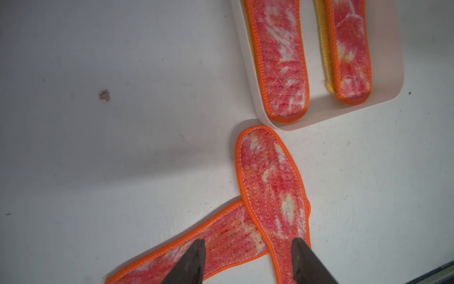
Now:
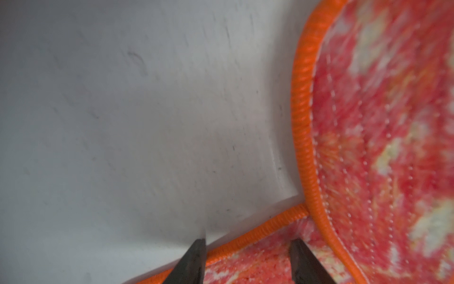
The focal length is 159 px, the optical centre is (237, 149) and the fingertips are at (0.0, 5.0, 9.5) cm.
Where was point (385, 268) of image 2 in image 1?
[276, 232]
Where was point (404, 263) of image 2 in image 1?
[283, 229]
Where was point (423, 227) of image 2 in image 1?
[284, 207]
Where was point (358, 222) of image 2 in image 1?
[261, 204]
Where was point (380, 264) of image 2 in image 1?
[274, 229]
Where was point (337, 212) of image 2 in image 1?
[252, 198]
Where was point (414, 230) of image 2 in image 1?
[282, 209]
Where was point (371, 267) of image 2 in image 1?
[270, 231]
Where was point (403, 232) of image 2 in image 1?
[278, 210]
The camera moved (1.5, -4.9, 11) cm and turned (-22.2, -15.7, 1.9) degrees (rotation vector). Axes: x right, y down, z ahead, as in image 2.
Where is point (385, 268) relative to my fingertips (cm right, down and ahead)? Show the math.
Same point in image 1: (276, 232)
Lens distortion: small
Corrected for the turn = (276, 232) rotated by (22.2, 15.7, -1.9) degrees = (321, 166)
Disparity in y = 166 - 268 = -102 px
Pixels from centre = 166 - 149 = 17 px
Depth = (focal length * move down - pixels from centre * move ahead) / disparity = (159 * (-4.9) - 17 * 11) / (-102) = (-779.1 - 187) / (-102) = -966.1 / (-102) = 9.5 cm
Right of the camera ≈ 8.8 cm
Down from the camera ≈ 6.7 cm
From the fingertips = (right, down, depth) - fingertips = (8.8, 6.7, 9.5) - (0.0, 5.0, 9.5) = (8.8, 1.7, 0.0) cm
Would the fingertips close on that exact spot? no
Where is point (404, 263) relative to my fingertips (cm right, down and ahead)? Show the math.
Same point in image 1: (283, 229)
Lens distortion: small
Corrected for the turn = (283, 229) rotated by (22.2, 15.7, -1.9) degrees = (329, 164)
Disparity in y = 164 - 263 = -99 px
Pixels from centre = 164 - 149 = 15 px
Depth = (focal length * move down - pixels from centre * move ahead) / disparity = (159 * (-4.9) - 15 * 11) / (-99) = (-779.1 - 165) / (-99) = -944.1 / (-99) = 9.5 cm
Right of the camera ≈ 10.1 cm
Down from the camera ≈ 6.5 cm
From the fingertips = (right, down, depth) - fingertips = (10.1, 6.5, 9.5) - (0.0, 5.0, 9.5) = (10.1, 1.5, 0.0) cm
Would the fingertips close on that exact spot? no
